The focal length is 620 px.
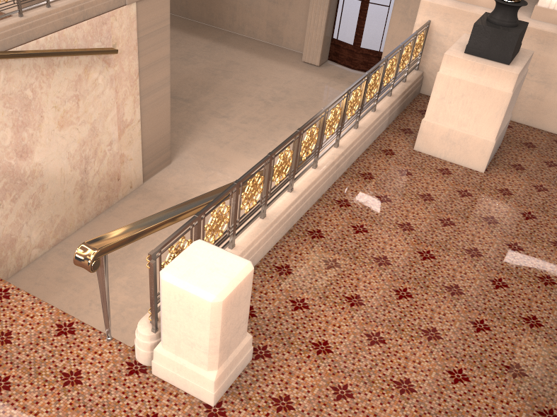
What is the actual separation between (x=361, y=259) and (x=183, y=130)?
8.19 m

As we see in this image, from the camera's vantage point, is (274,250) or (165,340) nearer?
(165,340)

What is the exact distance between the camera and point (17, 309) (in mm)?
3946

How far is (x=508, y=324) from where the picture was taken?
14.3 ft

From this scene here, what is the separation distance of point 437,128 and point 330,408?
337 centimetres

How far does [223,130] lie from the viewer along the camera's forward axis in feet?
41.0

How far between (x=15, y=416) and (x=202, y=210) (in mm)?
1578

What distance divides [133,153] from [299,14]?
7378mm

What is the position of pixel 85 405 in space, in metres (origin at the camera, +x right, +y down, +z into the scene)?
(-1.09, 1.11, 3.40)

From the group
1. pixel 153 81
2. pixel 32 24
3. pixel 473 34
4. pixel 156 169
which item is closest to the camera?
pixel 473 34

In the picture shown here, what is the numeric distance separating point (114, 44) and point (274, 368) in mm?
6431

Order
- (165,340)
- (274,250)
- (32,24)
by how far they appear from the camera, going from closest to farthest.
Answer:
(165,340) → (274,250) → (32,24)

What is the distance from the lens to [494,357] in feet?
13.4

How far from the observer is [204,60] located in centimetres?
1522

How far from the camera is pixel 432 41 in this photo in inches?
280

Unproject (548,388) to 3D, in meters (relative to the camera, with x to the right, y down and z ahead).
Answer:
(1.71, 1.13, 3.91)

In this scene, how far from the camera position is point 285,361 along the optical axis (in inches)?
151

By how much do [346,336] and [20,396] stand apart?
2054mm

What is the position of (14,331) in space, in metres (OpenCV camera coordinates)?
(-1.66, 0.77, 3.79)

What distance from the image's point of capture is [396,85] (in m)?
6.72

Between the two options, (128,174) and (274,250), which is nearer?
(274,250)

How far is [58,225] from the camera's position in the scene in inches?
354
